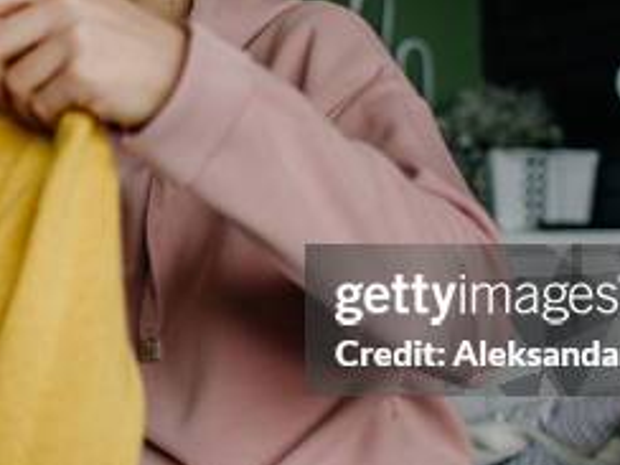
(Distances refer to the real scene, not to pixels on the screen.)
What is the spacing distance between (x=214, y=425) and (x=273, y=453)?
4cm

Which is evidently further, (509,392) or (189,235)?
(509,392)

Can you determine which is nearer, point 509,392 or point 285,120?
point 285,120

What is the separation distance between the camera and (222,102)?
656mm

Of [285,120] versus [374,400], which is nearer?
[285,120]

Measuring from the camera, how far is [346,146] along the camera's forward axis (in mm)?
699

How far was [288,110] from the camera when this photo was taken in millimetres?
679

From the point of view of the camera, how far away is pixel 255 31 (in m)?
0.95

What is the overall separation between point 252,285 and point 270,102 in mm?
214

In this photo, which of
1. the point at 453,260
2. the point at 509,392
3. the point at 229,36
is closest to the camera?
the point at 453,260

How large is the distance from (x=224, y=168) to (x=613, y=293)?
2.92 ft

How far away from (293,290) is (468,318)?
142 mm

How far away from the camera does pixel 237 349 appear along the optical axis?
2.79 ft

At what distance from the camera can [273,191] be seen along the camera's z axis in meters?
0.68

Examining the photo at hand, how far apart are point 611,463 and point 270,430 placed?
137 centimetres

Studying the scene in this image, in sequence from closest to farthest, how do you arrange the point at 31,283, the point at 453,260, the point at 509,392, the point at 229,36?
1. the point at 31,283
2. the point at 453,260
3. the point at 229,36
4. the point at 509,392

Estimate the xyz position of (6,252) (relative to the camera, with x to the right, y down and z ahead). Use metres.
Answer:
(-0.18, 0.01, 0.68)

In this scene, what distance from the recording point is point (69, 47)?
2.07 feet

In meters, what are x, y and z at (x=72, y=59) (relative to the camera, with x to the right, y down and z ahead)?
(-0.13, -0.09, 0.63)

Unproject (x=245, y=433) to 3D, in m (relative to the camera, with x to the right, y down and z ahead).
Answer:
(-0.05, 0.14, 0.83)

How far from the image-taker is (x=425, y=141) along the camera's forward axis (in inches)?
32.4

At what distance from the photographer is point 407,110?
0.84 m

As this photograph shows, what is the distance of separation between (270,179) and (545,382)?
60.5 inches
